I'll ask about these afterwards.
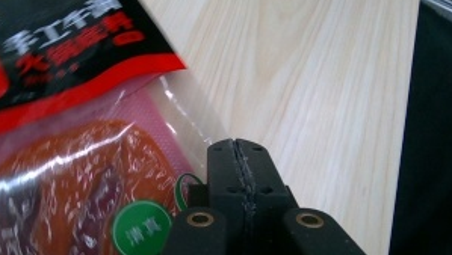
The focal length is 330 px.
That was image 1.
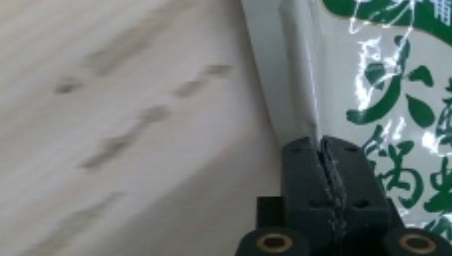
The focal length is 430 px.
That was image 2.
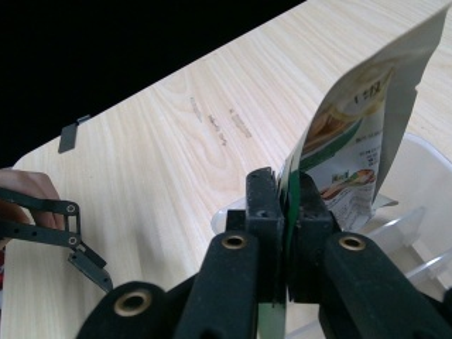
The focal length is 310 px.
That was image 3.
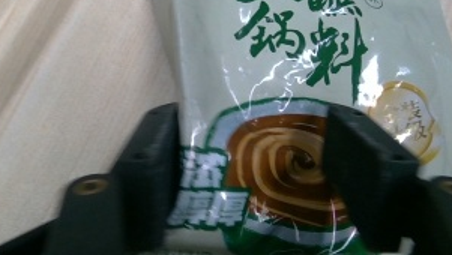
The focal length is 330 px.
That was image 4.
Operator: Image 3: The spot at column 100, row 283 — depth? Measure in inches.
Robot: 8.7
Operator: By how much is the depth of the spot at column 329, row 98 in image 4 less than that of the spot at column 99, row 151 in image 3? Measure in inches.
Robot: 11.4
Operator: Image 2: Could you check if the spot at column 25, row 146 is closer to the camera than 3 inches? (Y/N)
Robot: N
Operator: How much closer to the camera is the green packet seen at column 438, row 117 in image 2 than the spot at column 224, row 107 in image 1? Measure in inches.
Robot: 1.1
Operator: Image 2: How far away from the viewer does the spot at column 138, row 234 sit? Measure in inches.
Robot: 5.0
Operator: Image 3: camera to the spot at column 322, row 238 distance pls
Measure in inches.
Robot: 2.9
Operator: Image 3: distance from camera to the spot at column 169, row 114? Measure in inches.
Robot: 14.9
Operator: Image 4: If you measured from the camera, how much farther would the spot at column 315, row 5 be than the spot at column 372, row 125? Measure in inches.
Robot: 1.3
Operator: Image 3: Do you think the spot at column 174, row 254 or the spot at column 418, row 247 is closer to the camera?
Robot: spot at column 418, row 247
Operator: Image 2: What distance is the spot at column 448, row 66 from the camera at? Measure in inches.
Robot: 4.6
